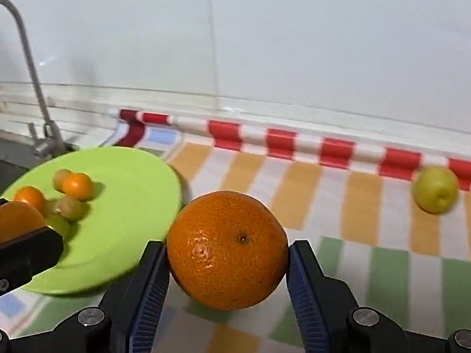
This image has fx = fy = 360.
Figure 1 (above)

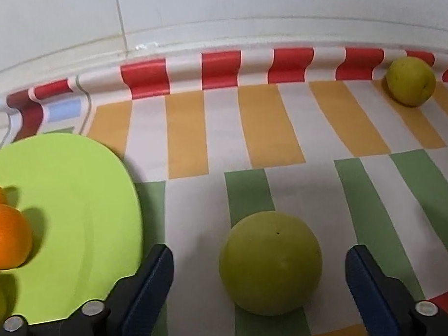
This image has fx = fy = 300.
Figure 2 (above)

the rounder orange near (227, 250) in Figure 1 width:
4 centimeters
